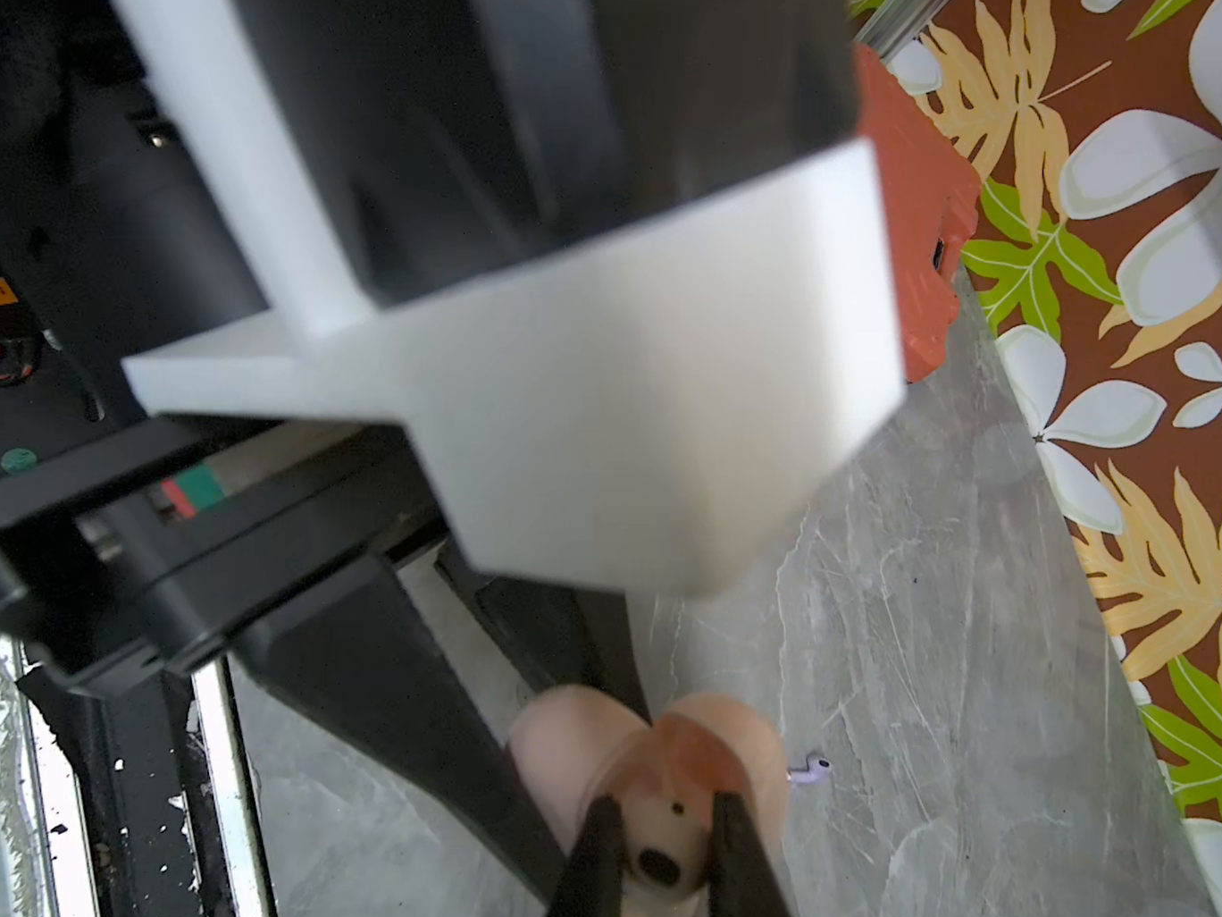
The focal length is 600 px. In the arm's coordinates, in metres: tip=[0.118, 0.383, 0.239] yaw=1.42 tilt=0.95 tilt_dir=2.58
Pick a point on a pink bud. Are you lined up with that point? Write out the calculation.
Pink bud: at (658, 860)
Spot straight below the gripper: (656, 833)
Error right in the image ≈ -0.001 m
Error up in the image ≈ -0.003 m
Image right, in the arm's axes = (cos(yaw), sin(yaw)) = (cos(1.42), sin(1.42)) = (0.150, 0.989)
Image up, in the arm's axes = (-sin(yaw), cos(yaw)) = (-0.989, 0.150)
Move = error right * image right + error up * image up = -0.001 * (0.150, 0.989) + (-0.003) * (-0.989, 0.150) = (0.003, -0.001) m
Goal = tip + move = (0.118, 0.383) + (0.003, -0.001) = (0.121, 0.382) m
Distance to move = sqrt(0.003^2 + (-0.001)^2) = 0.003 m
Lined up (within 0.02 m)? 0.003 < 0.02, so yes
